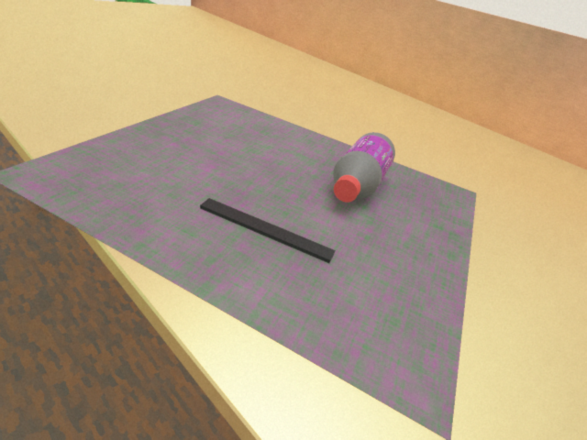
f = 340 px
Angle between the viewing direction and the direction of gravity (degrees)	53°
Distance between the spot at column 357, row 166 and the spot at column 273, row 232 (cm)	13.7 centimetres
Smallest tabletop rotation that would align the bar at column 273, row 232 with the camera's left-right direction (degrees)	23°
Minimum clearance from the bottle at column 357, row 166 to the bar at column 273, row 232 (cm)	7.9 centimetres
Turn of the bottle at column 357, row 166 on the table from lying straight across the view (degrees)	64°
